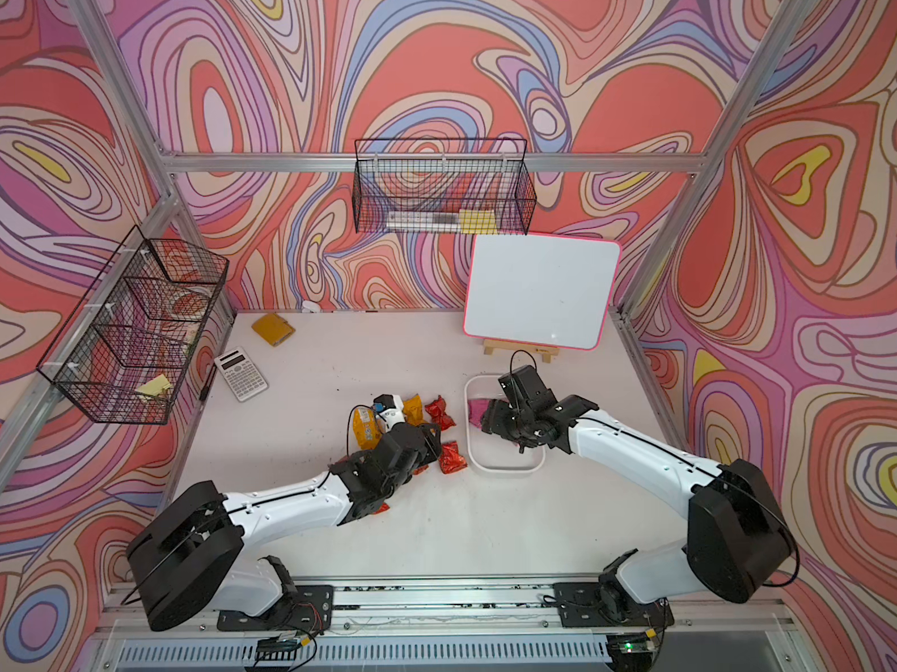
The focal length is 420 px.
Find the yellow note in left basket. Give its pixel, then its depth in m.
(158, 386), 0.725 m
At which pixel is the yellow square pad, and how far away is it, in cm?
(275, 329), 118.0 cm
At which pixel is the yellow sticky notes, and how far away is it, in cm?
(474, 221), 83.6 cm
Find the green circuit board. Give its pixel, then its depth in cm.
(282, 647), 71.1 cm
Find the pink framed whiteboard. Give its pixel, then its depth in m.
(541, 290), 1.027 m
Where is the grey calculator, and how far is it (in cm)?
(239, 372), 106.8 cm
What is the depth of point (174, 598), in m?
0.41
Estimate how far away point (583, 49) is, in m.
0.78
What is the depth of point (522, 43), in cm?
77.5
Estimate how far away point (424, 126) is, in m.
0.89
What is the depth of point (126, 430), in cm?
83.2
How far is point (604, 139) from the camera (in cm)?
90.5
